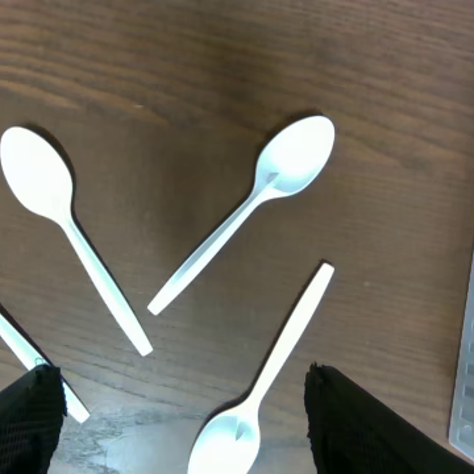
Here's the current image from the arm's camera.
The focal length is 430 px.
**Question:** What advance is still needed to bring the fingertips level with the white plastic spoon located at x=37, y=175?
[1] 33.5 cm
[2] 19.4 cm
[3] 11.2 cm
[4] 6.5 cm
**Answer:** [2]

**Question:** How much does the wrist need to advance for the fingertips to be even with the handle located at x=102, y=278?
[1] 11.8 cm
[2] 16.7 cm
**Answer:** [2]

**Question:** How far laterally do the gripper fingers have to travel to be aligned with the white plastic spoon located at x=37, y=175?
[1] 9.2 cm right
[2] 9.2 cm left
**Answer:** [2]

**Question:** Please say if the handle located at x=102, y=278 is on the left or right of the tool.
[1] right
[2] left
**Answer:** [2]

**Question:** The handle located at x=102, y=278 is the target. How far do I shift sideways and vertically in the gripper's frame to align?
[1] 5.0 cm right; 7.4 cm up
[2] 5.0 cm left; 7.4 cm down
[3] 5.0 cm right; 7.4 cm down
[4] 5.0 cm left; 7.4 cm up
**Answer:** [2]

